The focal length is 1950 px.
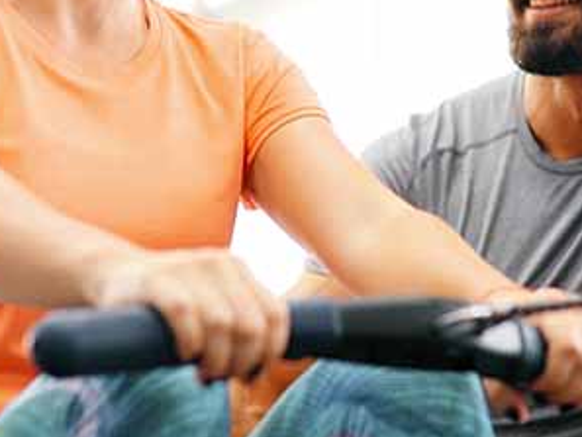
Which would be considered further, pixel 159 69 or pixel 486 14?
pixel 486 14

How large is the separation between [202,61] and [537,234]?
508 millimetres

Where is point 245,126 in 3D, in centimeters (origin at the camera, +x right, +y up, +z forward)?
(-4, 7, 156)

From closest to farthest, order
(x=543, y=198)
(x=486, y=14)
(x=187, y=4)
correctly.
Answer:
(x=543, y=198)
(x=486, y=14)
(x=187, y=4)

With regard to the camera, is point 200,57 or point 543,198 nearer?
point 200,57

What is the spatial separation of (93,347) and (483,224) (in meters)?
1.13

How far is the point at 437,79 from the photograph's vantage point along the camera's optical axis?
634 cm

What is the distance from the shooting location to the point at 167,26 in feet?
5.23

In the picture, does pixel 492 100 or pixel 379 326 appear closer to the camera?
pixel 379 326

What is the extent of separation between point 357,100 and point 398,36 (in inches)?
12.3

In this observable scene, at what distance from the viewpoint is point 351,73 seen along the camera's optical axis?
268 inches

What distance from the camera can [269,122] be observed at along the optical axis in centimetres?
156

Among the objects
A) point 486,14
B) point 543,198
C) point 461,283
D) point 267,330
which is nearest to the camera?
point 267,330

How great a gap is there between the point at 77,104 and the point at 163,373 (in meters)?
0.47

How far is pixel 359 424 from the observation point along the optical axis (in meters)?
1.16

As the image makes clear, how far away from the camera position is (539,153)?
200cm

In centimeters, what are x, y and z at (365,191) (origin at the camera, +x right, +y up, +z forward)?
(6, 2, 151)

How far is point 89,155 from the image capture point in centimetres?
145

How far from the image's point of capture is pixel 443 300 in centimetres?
106

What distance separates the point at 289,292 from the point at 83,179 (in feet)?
1.82

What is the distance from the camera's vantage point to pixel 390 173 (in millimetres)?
2086

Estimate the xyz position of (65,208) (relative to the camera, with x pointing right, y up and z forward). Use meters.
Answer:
(-0.16, 0.01, 1.42)

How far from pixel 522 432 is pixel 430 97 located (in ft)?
14.7
